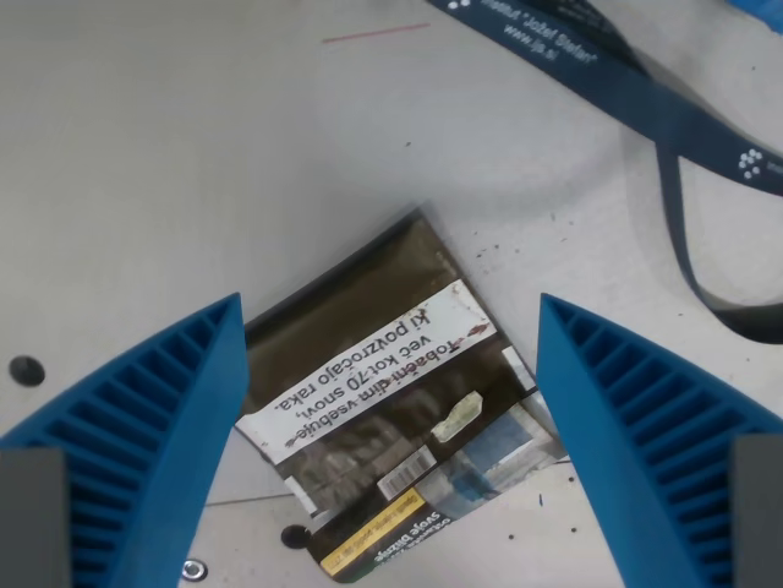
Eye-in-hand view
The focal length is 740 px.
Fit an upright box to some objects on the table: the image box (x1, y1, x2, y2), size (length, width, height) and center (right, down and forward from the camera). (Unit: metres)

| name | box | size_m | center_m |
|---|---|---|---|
| brown tobacco pouch | [237, 214, 557, 561] | [0.141, 0.140, 0.031] | [-0.009, 0.054, 0.375] |

